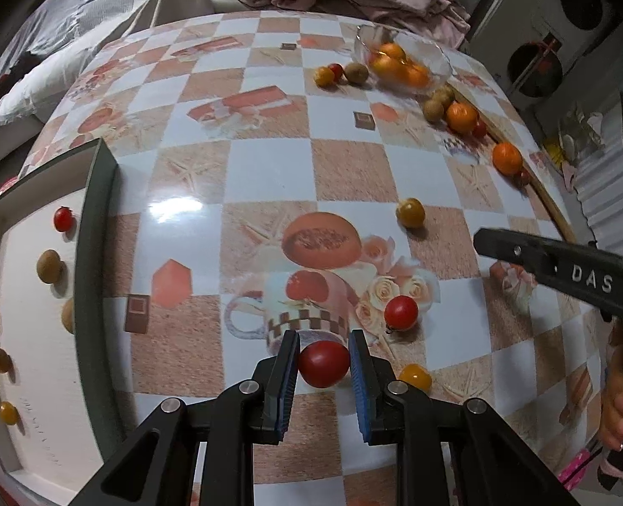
> Can you tell how much farther the camera is from point 185,102 than from point 191,338 (cm)? Tell me briefly.
Seen from the camera, point 185,102 lies further off than point 191,338 by about 6.8 cm.
> Can you tell how much farther the camera is from point 347,223 than from point 195,326 (cm)? Tell me briefly.
Seen from the camera, point 347,223 lies further off than point 195,326 by about 3.7 cm.
> Can you tell how much farther the camera is from point 147,207 than from point 190,374 (cm)? Tell me briefly.
Seen from the camera, point 147,207 lies further off than point 190,374 by about 3.3 cm.
> distance from camera to point 264,460 (cm)? Tell me briefly.
Point 264,460 appears at a camera distance of 12.0 cm.
